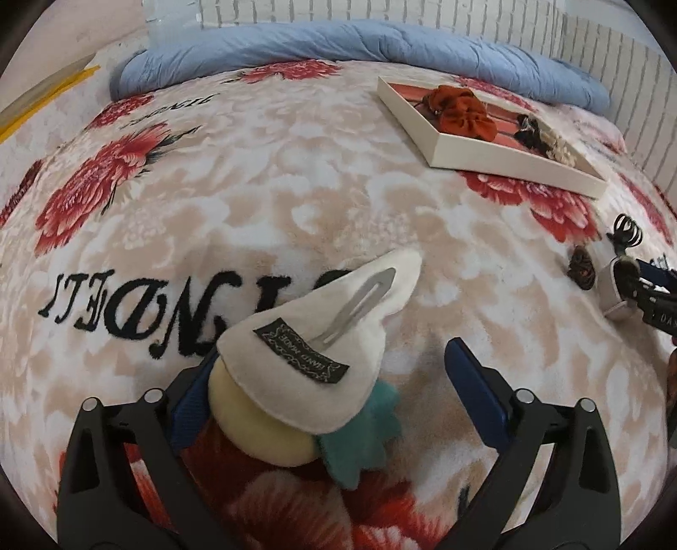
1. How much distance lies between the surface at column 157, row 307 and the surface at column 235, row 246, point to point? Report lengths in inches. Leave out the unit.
2.5
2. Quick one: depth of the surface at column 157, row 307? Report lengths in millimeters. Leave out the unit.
126
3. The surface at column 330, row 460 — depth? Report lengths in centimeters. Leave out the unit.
6.7
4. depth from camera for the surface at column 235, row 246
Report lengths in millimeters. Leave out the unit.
152
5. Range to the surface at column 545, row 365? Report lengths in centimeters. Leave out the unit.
10.9
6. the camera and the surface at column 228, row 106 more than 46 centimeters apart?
nope
